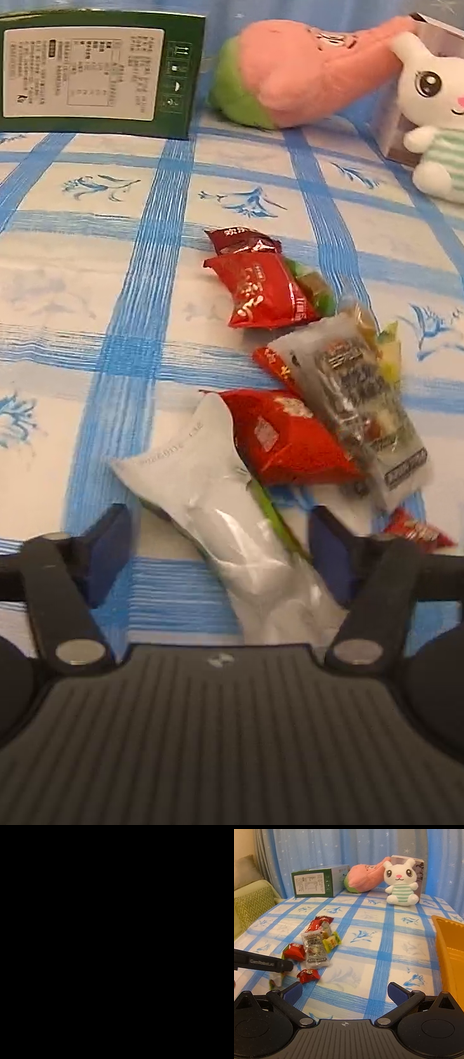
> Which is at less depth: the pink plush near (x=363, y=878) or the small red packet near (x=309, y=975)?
The small red packet.
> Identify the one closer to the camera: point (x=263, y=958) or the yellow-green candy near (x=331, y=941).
Point (x=263, y=958).
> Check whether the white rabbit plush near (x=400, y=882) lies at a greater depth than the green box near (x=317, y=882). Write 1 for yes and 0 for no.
0
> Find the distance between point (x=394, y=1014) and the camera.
6.1 cm.
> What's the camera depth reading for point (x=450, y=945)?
26.7 cm.
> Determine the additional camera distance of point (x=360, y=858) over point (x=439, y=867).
19.7 cm.
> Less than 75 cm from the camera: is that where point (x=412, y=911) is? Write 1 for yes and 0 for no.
1
